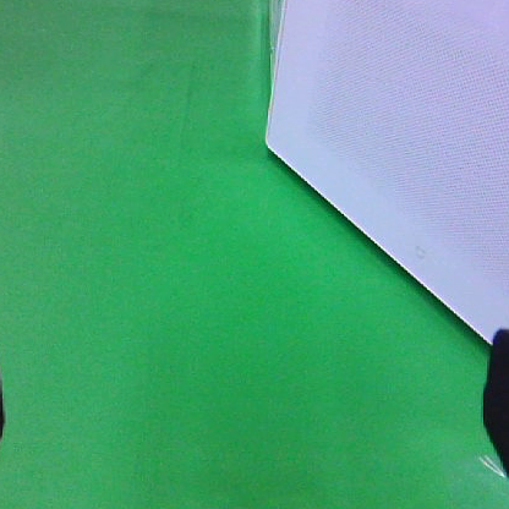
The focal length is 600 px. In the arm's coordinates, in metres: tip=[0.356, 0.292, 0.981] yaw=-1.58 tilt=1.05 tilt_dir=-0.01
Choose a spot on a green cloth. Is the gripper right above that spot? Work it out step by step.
Green cloth: pixel (225, 367)
Where the gripper would land: below the picture
Gap right in the picture ≈ -0.004 m
Gap up in the picture ≈ 0.128 m
Picture right, in the arm's axes = (cos(yaw), sin(yaw)) = (cos(-1.58), sin(-1.58)) = (-0.009, -1.000)
Picture up, in the arm's axes = (-sin(yaw), cos(yaw)) = (1.000, -0.009)
Move = gap right × picture right + gap up × picture up = -0.004 × (-0.009, -1.000) + 0.128 × (1.000, -0.009) = (0.128, 0.003) m
Target = tip + move = (0.356, 0.292) + (0.128, 0.003) = (0.484, 0.295) m
Length of the move = √(0.128² + 0.003²) = 0.128 m
Lined up (within 0.02 m)? 0.128 ≥ 0.02, so no
